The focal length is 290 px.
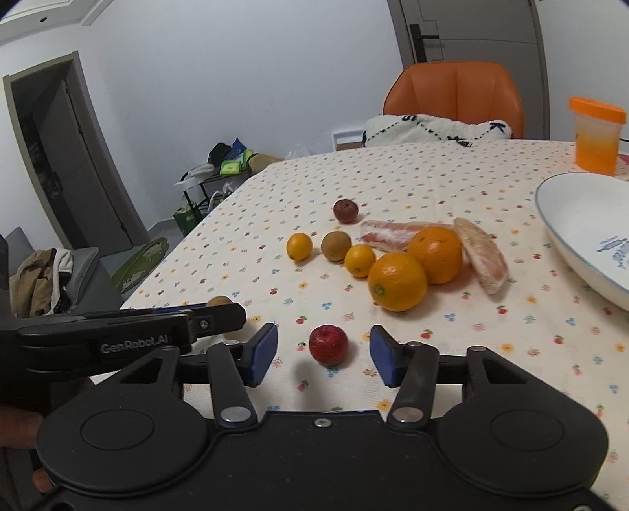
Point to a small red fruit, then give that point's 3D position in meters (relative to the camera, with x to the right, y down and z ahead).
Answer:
(328, 345), at (0.003, 0.049, 0.163)

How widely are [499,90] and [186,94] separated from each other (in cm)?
193.2

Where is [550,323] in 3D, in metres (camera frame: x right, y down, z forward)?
(0.146, 0.041, 0.143)

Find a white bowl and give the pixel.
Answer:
(578, 220)

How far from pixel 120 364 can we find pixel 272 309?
5.39 inches

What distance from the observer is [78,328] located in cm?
8.1

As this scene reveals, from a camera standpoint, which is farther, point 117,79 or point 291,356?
point 117,79

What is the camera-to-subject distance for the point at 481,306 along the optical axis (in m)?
0.174

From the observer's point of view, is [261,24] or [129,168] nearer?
[261,24]

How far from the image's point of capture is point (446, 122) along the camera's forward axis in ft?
2.454

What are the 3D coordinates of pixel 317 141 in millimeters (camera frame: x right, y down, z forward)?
(-32, -731, 1724)

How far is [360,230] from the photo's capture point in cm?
26.7

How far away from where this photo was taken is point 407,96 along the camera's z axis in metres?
0.830

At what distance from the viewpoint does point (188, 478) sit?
0.119 feet

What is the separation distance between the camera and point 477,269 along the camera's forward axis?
6.73 inches

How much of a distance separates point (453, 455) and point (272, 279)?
0.741 ft

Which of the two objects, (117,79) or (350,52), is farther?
(117,79)

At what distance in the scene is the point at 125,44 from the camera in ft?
4.731

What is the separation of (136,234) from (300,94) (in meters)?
1.910
